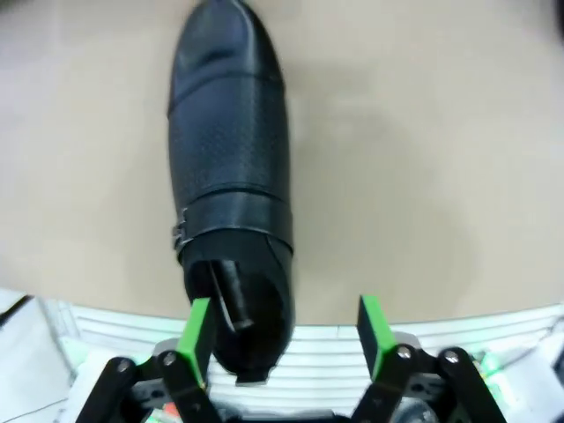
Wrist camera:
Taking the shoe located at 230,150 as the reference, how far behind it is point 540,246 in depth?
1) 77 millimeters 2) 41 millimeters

1

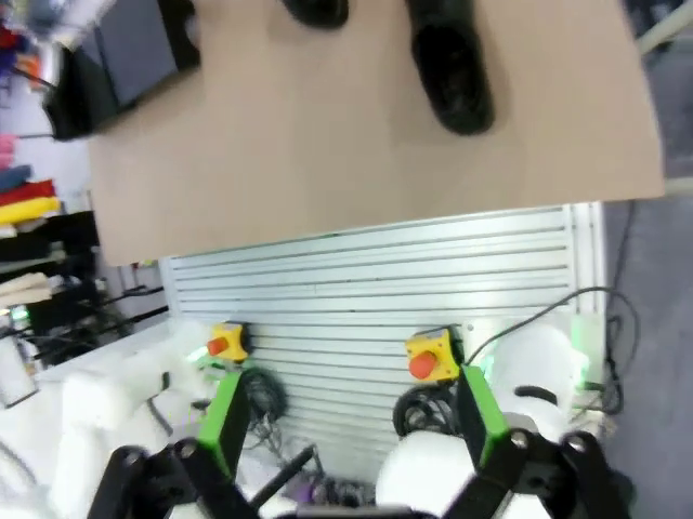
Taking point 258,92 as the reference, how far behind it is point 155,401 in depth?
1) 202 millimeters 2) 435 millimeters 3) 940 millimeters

2

